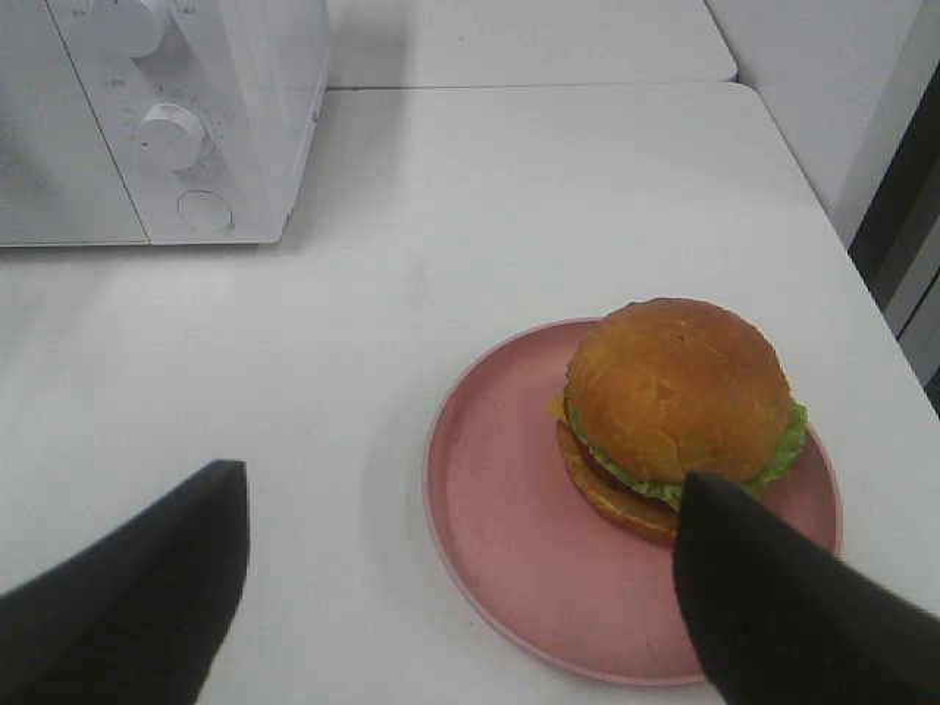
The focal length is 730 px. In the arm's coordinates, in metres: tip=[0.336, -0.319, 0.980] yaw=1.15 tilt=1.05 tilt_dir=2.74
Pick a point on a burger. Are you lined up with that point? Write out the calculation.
Burger: pixel (679, 413)
Going straight down, the gripper lands: below the image
Offset right in the image ≈ 0.092 m
Offset up in the image ≈ 0.119 m
Image right, in the arm's axes = (cos(yaw), sin(yaw)) = (cos(1.15), sin(1.15)) = (0.408, 0.913)
Image up, in the arm's axes = (-sin(yaw), cos(yaw)) = (-0.913, 0.408)
Move = offset right × image right + offset up × image up = 0.092 × (0.408, 0.913) + 0.119 × (-0.913, 0.408) = (-0.071, 0.133) m
New position = tip + move = (0.336, -0.319) + (-0.071, 0.133) = (0.265, -0.186) m
Length of the move = √((-0.071)² + 0.133²) = 0.151 m
Lined up (within 0.02 m)? 0.151 ≥ 0.02, so no
